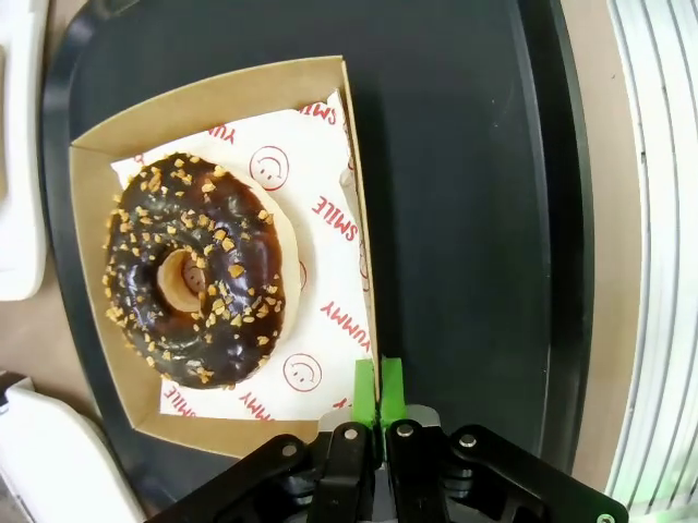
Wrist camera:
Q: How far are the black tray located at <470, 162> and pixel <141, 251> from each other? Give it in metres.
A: 0.130 m
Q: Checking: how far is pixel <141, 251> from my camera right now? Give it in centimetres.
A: 13.7 cm
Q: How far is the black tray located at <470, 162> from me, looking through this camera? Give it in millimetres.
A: 141 mm
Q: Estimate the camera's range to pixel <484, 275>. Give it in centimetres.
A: 14.8 cm
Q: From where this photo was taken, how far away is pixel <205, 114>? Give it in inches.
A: 5.3 in
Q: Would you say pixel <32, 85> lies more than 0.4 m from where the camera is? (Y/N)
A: N
